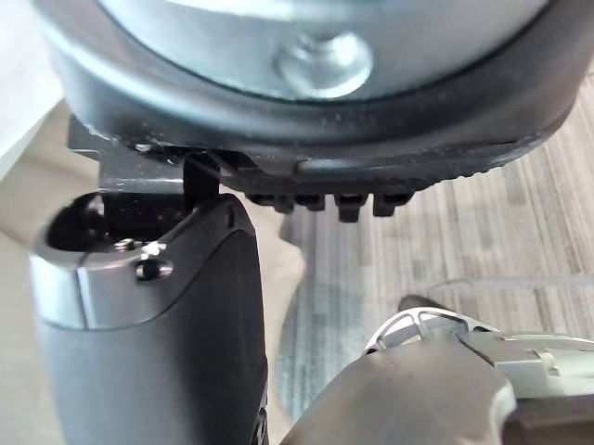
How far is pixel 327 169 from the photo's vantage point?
0.225 ft

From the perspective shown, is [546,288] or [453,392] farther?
[546,288]

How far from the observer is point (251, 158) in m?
0.061

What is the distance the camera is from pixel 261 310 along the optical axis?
0.286ft

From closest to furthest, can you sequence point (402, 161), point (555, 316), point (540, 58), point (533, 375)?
point (540, 58)
point (402, 161)
point (533, 375)
point (555, 316)

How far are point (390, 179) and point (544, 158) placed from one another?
74.0 cm

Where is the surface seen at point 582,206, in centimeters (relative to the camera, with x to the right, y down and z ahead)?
(56.0, -4.0, 55.5)

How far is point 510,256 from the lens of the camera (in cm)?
57.0

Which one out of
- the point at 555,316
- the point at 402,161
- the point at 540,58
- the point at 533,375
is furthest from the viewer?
the point at 555,316

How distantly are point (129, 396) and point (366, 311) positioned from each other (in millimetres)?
605

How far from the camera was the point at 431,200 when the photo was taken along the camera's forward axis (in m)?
0.641

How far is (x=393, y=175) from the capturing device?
0.235 feet

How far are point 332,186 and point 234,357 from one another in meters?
0.051

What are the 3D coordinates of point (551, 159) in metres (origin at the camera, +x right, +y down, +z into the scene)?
(0.533, -0.142, 0.596)

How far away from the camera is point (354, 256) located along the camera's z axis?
654 mm

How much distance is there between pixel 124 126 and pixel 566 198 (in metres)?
0.772

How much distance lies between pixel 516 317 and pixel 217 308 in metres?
0.657

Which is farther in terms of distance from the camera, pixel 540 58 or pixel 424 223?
pixel 424 223

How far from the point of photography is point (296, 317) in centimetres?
64.2

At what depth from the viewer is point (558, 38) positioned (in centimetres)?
4.3

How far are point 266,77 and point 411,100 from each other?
0.024 metres

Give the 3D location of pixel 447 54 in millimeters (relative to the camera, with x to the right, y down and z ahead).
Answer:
(22, -26, 43)

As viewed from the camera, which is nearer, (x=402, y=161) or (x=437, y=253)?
(x=402, y=161)
